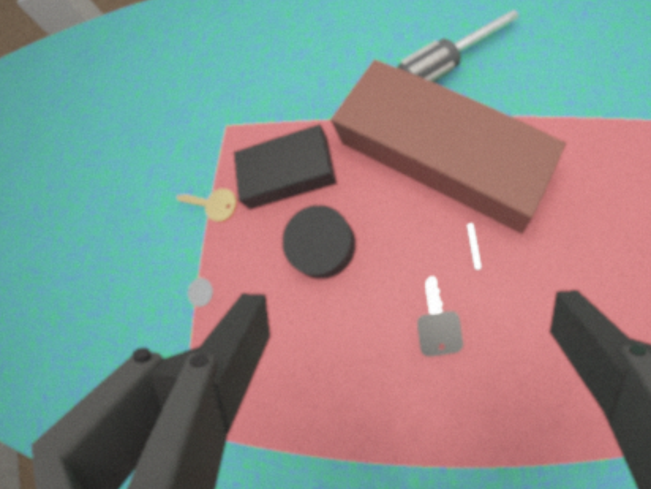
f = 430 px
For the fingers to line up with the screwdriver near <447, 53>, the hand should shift 4.1cm right.
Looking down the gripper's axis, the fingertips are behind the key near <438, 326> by 12.4cm.
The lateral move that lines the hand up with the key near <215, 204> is 13.8cm left.
